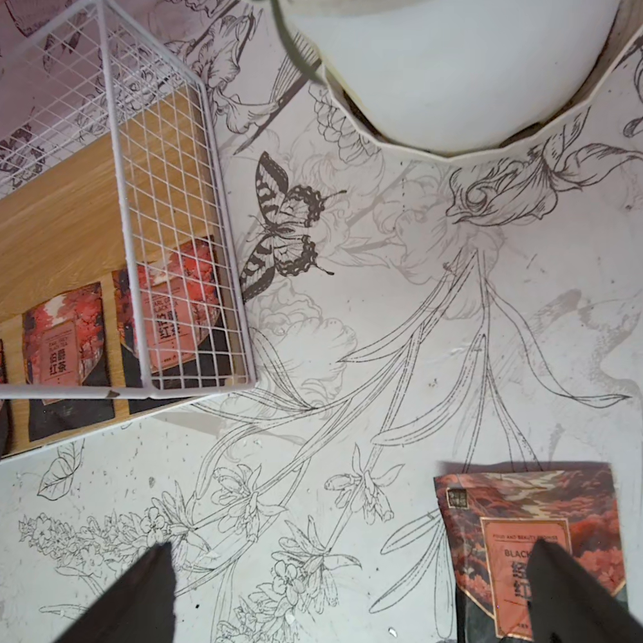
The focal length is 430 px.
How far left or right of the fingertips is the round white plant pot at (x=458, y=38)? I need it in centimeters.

3.1 centimetres right

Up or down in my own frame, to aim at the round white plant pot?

up

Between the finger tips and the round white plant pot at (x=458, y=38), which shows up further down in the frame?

the finger tips

